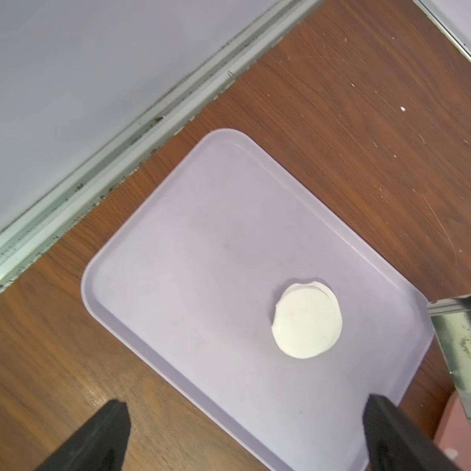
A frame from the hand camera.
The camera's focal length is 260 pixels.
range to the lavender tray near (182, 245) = 27.0 cm
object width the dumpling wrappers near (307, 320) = 7.6 cm
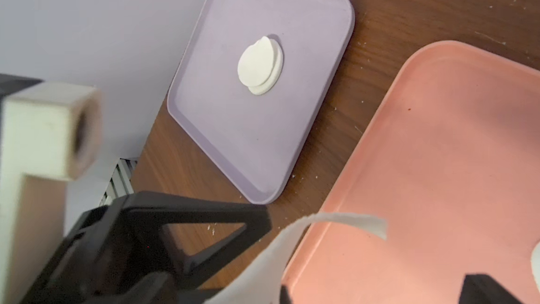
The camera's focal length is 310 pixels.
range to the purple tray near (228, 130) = 40.6 cm
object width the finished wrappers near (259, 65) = 6.5 cm
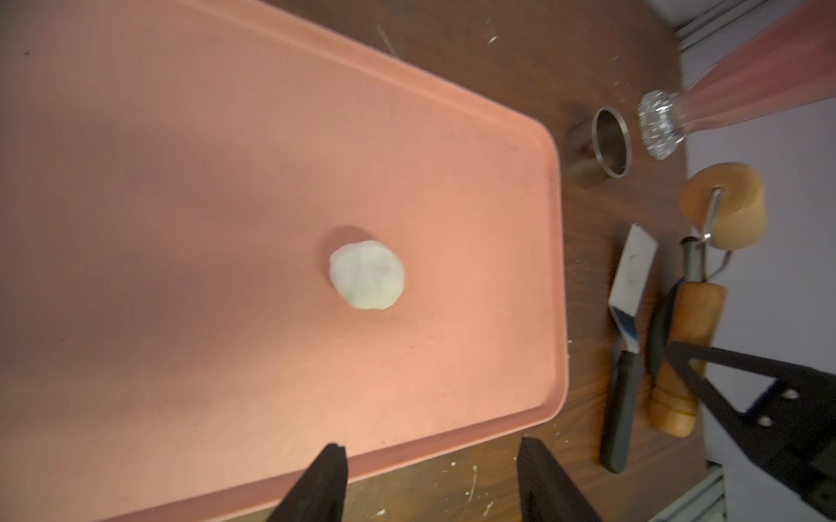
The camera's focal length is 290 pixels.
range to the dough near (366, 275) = 18.6 cm
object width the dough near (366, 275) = 4.9 cm
